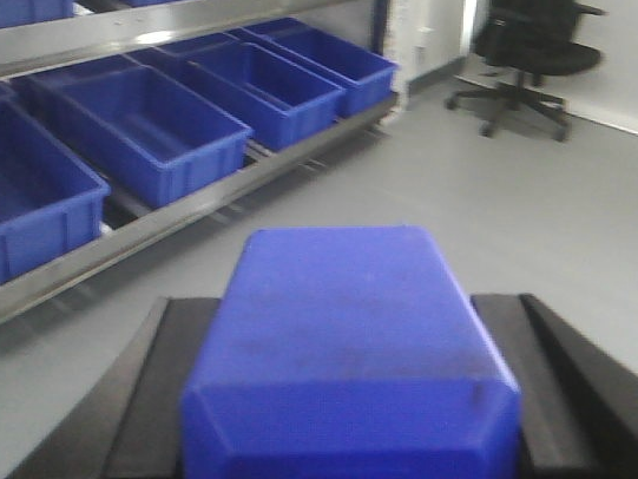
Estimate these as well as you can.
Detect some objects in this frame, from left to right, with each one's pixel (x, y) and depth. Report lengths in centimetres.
blue plastic bin: [143, 128], 188.5 cm
blue plastic bin: [170, 59], 195.6 cm
blue plastic bin: [284, 103], 220.1 cm
blue plastic bin: [366, 77], 240.8 cm

